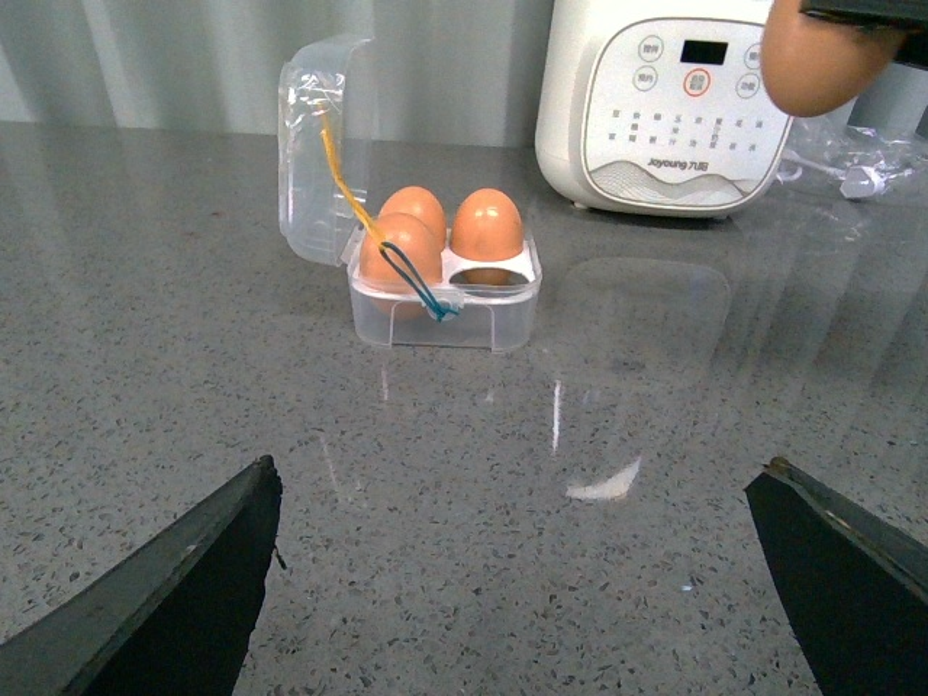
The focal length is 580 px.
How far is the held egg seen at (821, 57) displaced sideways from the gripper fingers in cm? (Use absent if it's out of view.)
Right by 10.3 centimetres.
